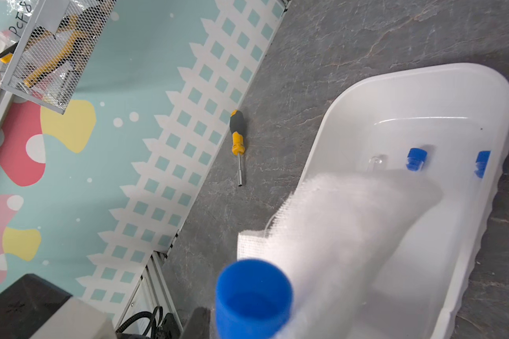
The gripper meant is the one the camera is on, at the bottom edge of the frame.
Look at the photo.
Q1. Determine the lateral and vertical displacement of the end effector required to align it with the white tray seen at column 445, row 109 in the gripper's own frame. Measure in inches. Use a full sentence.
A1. The in-plane displacement from the gripper axis to the white tray seen at column 445, row 109 amounts to 8.3 inches to the right and 1.1 inches up.

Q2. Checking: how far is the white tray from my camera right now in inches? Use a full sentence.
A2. The white tray is at a depth of 10.4 inches.

